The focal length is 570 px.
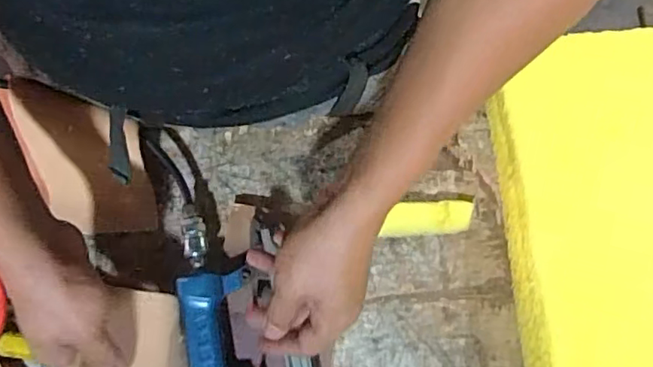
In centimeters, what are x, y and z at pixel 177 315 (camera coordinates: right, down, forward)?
(-12.9, 11.3, 47.5)

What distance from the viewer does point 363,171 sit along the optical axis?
0.389 meters

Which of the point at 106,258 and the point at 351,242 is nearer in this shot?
the point at 351,242

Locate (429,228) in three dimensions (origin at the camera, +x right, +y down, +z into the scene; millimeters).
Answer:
(94, 42, 543)

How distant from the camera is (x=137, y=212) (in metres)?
0.531

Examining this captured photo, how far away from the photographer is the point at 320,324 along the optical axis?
0.417m

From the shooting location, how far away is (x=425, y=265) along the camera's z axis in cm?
54.5

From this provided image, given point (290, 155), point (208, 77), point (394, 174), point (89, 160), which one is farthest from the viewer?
point (290, 155)

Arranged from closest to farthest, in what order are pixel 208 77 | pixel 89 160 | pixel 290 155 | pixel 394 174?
1. pixel 208 77
2. pixel 394 174
3. pixel 89 160
4. pixel 290 155

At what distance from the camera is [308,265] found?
15.10 inches

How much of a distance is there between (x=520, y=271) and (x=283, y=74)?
0.302 meters

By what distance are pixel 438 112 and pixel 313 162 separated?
0.209 meters

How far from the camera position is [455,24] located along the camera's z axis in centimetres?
37.1

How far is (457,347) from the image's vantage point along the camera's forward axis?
52.8 cm

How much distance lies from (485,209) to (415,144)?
0.695ft

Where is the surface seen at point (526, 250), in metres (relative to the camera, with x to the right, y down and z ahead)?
(0.172, 0.058, 0.516)

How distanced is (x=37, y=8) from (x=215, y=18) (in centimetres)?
8.9

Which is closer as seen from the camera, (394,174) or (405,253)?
(394,174)

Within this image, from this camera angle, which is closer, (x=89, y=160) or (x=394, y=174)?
(x=394, y=174)

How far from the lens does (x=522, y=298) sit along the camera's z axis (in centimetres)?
52.0

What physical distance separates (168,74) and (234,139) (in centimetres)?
25.7

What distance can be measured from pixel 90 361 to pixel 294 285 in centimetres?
16.6

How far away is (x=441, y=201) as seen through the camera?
0.548m
